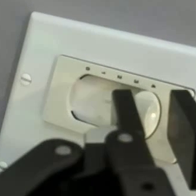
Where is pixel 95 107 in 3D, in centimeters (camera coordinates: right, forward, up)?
(-0.1, 20.6, -0.4)

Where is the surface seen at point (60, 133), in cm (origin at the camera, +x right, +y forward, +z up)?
(-1.8, 21.1, -1.7)

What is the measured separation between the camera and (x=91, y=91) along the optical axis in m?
0.207

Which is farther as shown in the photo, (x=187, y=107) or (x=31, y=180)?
(x=187, y=107)

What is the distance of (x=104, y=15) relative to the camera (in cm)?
21.1

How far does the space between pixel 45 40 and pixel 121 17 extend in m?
0.040

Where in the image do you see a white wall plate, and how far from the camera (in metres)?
[26,110], 0.218 metres

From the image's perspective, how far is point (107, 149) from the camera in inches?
4.88

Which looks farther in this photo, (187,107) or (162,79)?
(162,79)

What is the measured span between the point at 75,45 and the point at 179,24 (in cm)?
5.0

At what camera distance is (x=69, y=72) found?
0.687 feet

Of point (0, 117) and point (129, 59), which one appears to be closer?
point (129, 59)

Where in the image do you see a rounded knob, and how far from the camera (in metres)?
(150, 113), 0.195 metres

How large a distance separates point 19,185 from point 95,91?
10.5 centimetres

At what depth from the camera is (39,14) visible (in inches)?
8.64

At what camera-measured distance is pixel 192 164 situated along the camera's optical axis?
14.5cm

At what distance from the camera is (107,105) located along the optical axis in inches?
8.02

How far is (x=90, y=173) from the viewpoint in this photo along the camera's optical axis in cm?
12.1

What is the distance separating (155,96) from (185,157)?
0.046 metres
